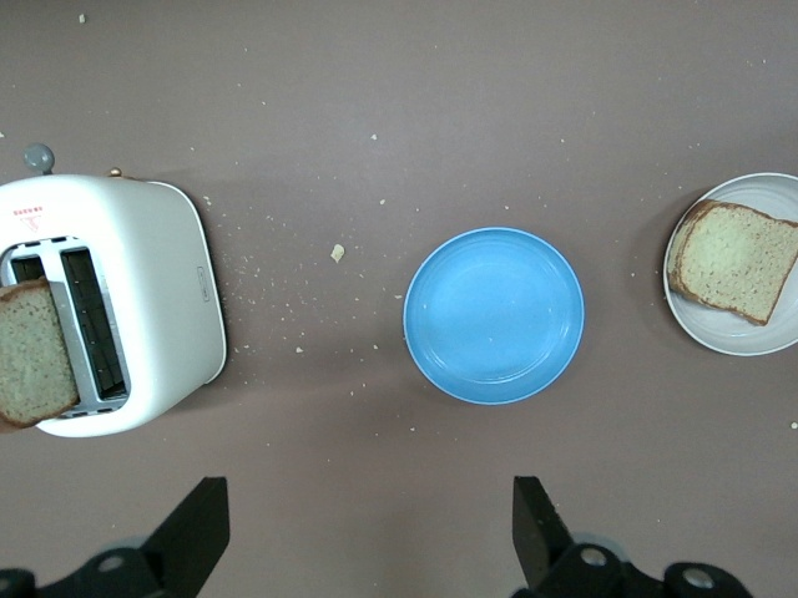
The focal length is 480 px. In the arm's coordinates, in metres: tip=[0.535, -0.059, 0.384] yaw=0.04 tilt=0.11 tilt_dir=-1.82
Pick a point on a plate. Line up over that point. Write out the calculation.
Plate: pixel (494, 304)
Spot straight below the gripper: (404, 293)
Error right in the picture ≈ 0.102 m
Error up in the picture ≈ -0.014 m
Picture right, in the arm's axes = (cos(yaw), sin(yaw)) = (cos(0.04), sin(0.04)) = (0.999, 0.040)
Picture up, in the arm's axes = (-sin(yaw), cos(yaw)) = (-0.040, 0.999)
Move = error right × picture right + error up × picture up = 0.102 × (0.999, 0.040) + (-0.014) × (-0.040, 0.999) = (0.102, -0.010) m
Target = tip + move = (0.535, -0.059) + (0.102, -0.010) = (0.637, -0.069) m
Distance to move = √(0.102² + (-0.010)²) = 0.102 m
Lined up to begin with (within 0.02 m)? 0.102 ≥ 0.02, so no
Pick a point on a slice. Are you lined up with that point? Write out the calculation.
Slice: pixel (38, 380)
Spot straight below the gripper: (404, 293)
Error right in the picture ≈ -0.283 m
Error up in the picture ≈ -0.032 m
Picture right, in the arm's axes = (cos(yaw), sin(yaw)) = (cos(0.04), sin(0.04)) = (0.999, 0.040)
Picture up, in the arm's axes = (-sin(yaw), cos(yaw)) = (-0.040, 0.999)
Move = error right × picture right + error up × picture up = -0.283 × (0.999, 0.040) + (-0.032) × (-0.040, 0.999) = (-0.281, -0.043) m
Target = tip + move = (0.535, -0.059) + (-0.281, -0.043) = (0.254, -0.102) m
Distance to move = √((-0.281)² + (-0.043)²) = 0.284 m
Lined up (within 0.02 m)? 0.284 ≥ 0.02, so no
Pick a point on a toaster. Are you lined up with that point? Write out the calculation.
Toaster: pixel (117, 243)
Spot straight below the gripper: (404, 293)
Error right in the picture ≈ -0.225 m
Error up in the picture ≈ 0.072 m
Picture right, in the arm's axes = (cos(yaw), sin(yaw)) = (cos(0.04), sin(0.04)) = (0.999, 0.040)
Picture up, in the arm's axes = (-sin(yaw), cos(yaw)) = (-0.040, 0.999)
Move = error right × picture right + error up × picture up = -0.225 × (0.999, 0.040) + 0.072 × (-0.040, 0.999) = (-0.228, 0.063) m
Target = tip + move = (0.535, -0.059) + (-0.228, 0.063) = (0.307, 0.004) m
Distance to move = √((-0.228)² + 0.063²) = 0.237 m
Lined up (within 0.02 m)? 0.237 ≥ 0.02, so no
